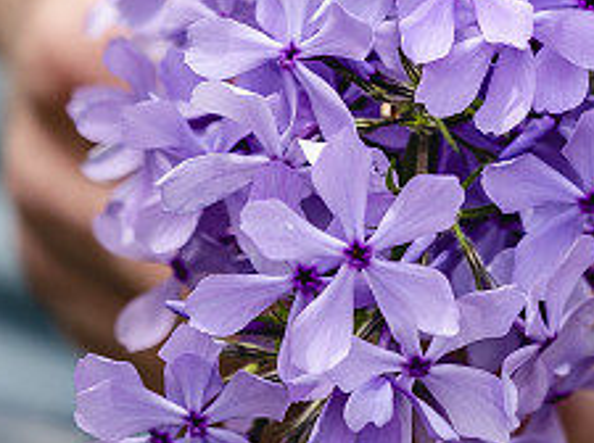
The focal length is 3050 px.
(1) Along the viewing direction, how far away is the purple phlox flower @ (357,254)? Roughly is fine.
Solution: Along the camera's viewing axis, the purple phlox flower @ (357,254) is 48 centimeters out.
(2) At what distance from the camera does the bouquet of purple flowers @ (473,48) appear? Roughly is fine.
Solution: The estimated depth of the bouquet of purple flowers @ (473,48) from the camera is 48 centimeters.
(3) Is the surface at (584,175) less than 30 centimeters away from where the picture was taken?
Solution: no
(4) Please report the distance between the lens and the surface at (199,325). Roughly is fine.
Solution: Relative to the camera, the surface at (199,325) sits at a depth of 48 centimeters.
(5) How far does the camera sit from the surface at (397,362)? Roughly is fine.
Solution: Seen from the camera, the surface at (397,362) lies at a depth of 48 centimeters.
